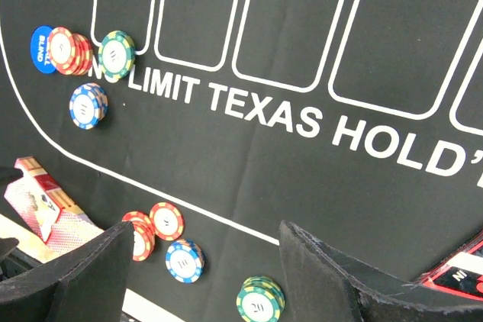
> nearest to the jaws — the green chip at 117,55 or the blue button?
The green chip, it's closer.
> camera to the blue-edged chip at 88,105 distance pls
Give it in millimetres. A rough figure will do.
Around 329 millimeters.
> how much to nudge the hand left or right for the blue-edged chip at 88,105
Give it in millimetres. A rough figure will do.
Best guess: 117 millimeters left.
